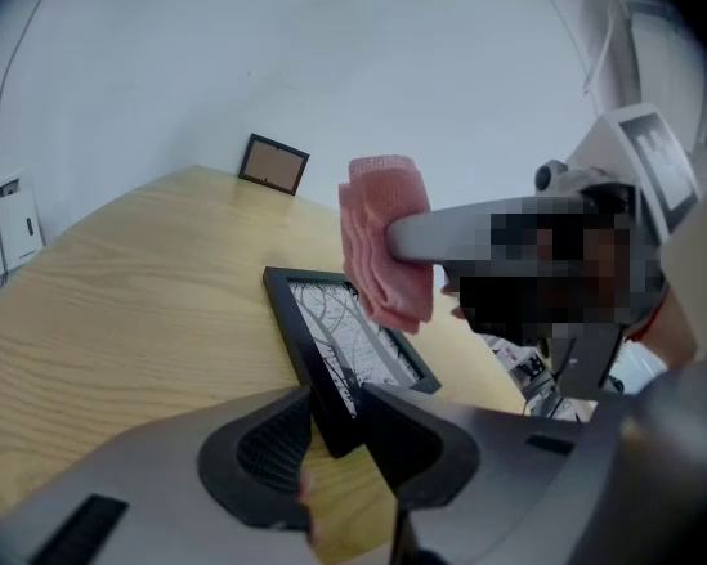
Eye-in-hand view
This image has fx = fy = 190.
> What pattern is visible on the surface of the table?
Light wood grain
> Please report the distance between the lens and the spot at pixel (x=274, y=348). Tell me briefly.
I'd say 0.120 m.
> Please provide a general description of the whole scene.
A light wooden table stands against a pale wall, with a dark-framed picture of bare tree branches lying on it and a smaller dark-edged rectangle with a brown face propped near the wall. A gripper reaching in from the right holds a folded pink cloth above the table, while the grey and black jaws of another gripper appear at the bottom near the picture. Some clutter is visible beyond the table at the lower right.
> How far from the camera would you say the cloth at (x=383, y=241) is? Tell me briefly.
0.114 m or so.
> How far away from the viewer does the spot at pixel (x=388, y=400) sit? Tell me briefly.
Close to 0.079 m.
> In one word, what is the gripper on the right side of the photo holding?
Cloth
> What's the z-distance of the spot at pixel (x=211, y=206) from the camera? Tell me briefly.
0.224 m.
